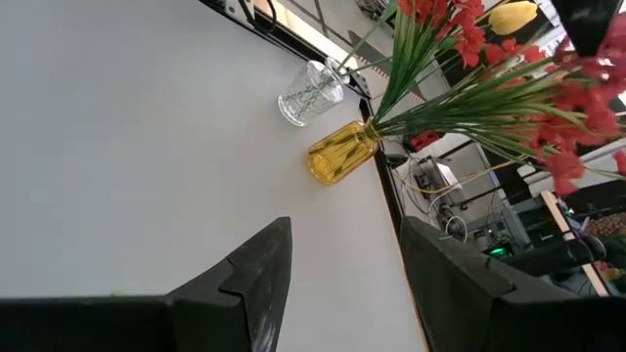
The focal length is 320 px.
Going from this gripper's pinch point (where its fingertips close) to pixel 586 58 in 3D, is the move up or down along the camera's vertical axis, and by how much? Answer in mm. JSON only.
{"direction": "up", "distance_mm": 106}

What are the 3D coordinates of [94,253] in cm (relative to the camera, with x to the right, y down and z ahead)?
(-16.6, 5.7, 23.5)

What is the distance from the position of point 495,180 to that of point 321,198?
3353mm

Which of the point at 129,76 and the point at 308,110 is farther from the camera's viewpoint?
the point at 308,110

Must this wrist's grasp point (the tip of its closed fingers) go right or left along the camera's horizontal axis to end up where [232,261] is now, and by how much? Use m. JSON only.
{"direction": "left", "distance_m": 0.030}

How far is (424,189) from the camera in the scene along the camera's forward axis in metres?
2.997

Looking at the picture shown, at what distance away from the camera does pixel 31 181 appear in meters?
0.227

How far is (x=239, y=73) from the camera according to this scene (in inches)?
17.58

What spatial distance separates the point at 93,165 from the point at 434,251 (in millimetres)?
283

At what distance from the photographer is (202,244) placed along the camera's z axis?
29.7 cm

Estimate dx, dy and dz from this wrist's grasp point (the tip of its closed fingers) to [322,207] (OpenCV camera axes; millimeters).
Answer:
(-4, 23, 335)

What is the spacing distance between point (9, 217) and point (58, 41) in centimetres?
17.1

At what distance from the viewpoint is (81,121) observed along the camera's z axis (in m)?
0.270

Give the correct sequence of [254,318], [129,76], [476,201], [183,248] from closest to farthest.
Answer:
[254,318] → [183,248] → [129,76] → [476,201]

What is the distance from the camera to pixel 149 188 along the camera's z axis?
28.5 centimetres

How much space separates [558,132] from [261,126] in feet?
1.061

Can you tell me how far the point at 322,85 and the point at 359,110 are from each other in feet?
0.781

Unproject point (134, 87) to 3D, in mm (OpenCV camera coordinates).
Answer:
(-185, -91, 319)

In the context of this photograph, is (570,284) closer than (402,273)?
No

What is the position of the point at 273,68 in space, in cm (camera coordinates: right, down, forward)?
(-7.1, -17.5, 51.2)

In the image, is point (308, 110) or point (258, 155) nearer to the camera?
point (258, 155)

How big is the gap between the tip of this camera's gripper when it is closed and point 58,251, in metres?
0.225

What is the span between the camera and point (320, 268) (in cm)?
38.9

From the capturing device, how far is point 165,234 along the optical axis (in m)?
0.278

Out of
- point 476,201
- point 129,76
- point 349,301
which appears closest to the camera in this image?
point 129,76

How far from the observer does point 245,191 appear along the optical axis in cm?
36.2

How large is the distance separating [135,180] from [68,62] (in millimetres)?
124
